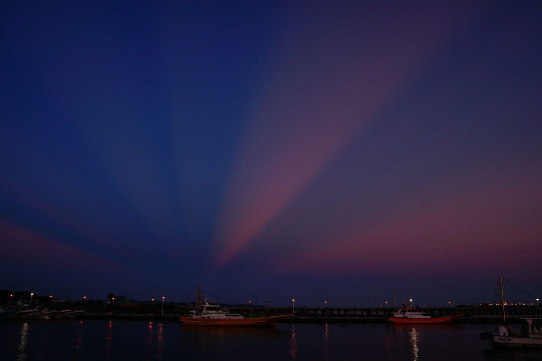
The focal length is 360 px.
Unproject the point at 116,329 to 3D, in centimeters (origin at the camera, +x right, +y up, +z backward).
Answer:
(-2834, -2741, -6600)

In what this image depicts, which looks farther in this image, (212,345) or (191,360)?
(212,345)

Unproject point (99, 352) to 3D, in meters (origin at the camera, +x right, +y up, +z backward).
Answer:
(-18.89, -18.92, -39.50)

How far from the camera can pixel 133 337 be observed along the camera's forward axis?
55.0 meters

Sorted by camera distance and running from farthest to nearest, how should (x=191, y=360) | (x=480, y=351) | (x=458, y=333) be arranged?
(x=458, y=333) → (x=480, y=351) → (x=191, y=360)

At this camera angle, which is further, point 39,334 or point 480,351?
point 39,334

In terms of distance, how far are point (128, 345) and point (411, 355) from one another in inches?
1370

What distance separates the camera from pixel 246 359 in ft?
119

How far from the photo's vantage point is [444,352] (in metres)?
43.5

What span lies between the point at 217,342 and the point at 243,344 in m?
4.65

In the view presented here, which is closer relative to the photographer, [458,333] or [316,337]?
[316,337]

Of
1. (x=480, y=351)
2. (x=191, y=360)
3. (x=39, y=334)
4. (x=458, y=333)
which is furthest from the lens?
(x=458, y=333)

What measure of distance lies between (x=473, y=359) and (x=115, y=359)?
37.7 meters

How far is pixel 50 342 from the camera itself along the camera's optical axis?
152 feet

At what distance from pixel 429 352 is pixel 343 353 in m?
10.8

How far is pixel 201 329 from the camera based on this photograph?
70500 mm

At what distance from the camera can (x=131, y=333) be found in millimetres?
61094

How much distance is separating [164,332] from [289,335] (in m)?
22.1

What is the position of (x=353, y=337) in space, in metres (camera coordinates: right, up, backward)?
(13.77, -26.21, -59.91)

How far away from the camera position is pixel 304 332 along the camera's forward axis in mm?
69000

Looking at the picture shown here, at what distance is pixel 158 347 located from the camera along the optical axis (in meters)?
44.9

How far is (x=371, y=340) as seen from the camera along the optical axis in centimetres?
5616

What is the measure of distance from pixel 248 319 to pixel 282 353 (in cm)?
3405
